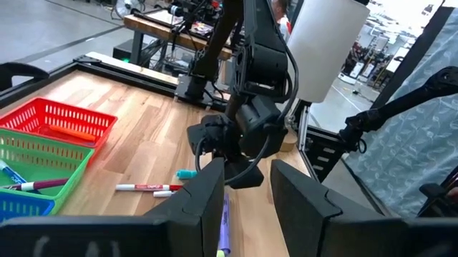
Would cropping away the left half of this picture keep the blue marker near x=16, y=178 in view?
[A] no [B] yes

A

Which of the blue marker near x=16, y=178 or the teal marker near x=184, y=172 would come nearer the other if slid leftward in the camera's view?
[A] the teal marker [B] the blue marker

A

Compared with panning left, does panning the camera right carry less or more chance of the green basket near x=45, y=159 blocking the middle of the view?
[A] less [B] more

A

